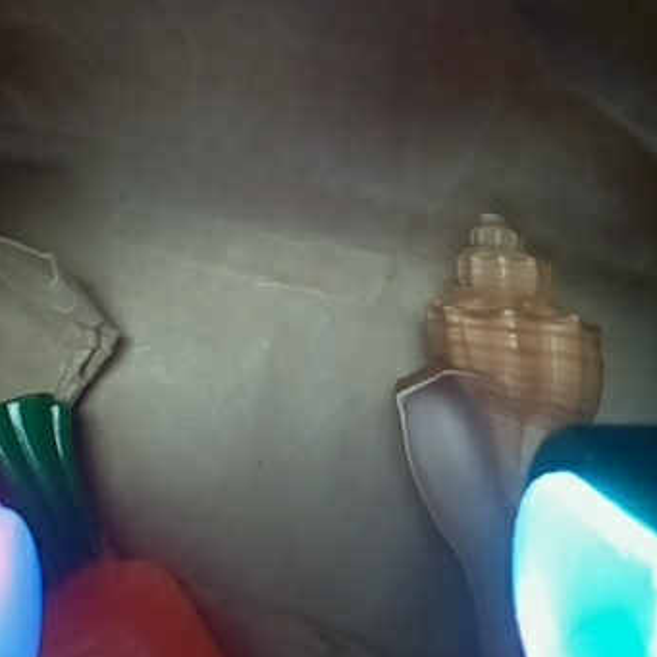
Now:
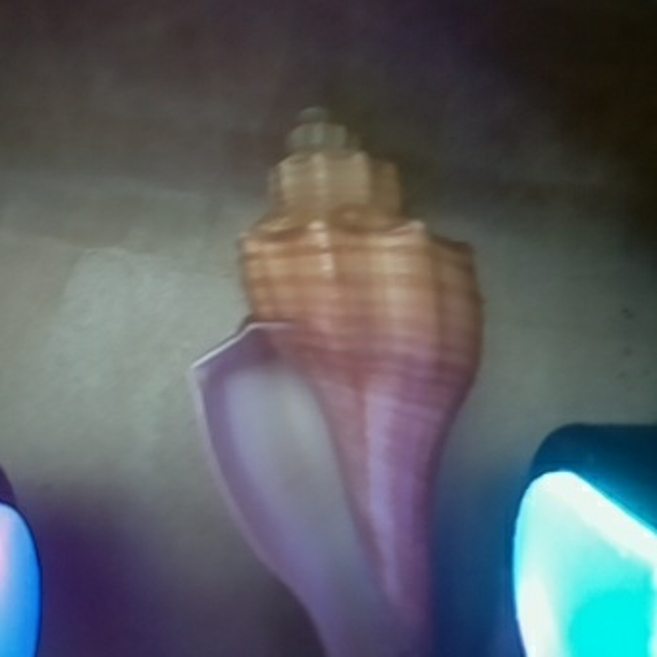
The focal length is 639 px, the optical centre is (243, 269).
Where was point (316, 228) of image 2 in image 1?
[508, 314]
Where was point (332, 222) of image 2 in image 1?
[517, 310]
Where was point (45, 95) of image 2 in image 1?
[275, 169]
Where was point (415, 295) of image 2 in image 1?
[569, 365]
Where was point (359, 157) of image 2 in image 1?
[530, 260]
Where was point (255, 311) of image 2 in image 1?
[445, 359]
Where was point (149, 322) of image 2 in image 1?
[340, 349]
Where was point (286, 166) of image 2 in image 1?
[475, 259]
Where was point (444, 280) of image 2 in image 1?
[586, 355]
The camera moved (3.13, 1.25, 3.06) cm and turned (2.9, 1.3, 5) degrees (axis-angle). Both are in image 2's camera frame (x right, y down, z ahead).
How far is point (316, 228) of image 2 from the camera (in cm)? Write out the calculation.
Match in image 1: (508, 314)
Lens distortion: small
Corrected for the turn = (508, 314) rotated by (-2.9, -1.3, -5) degrees = (496, 323)
Disparity in x = 496 - 316 = 180 px
Pixels from centre = 496 - 243 = 253 px
Depth = (focal length × move right - pixels from centre × move ahead) / disparity = (639 × 3.13 - 253 × 3.06) / 180 = (2000.07 - 774.18) / 180 = 1225.89 / 180 = 6.8 cm
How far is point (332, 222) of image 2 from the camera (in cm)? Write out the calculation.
Match in image 1: (517, 310)
Lens distortion: small
Corrected for the turn = (517, 310) rotated by (-2.9, -1.3, -5) degrees = (505, 319)
Disparity in x = 505 - 332 = 173 px
Pixels from centre = 505 - 243 = 262 px
Depth = (focal length × move right - pixels from centre × move ahead) / disparity = (639 × 3.13 - 262 × 3.06) / 173 = (2000.07 - 801.72) / 173 = 1198.35 / 173 = 6.9 cm
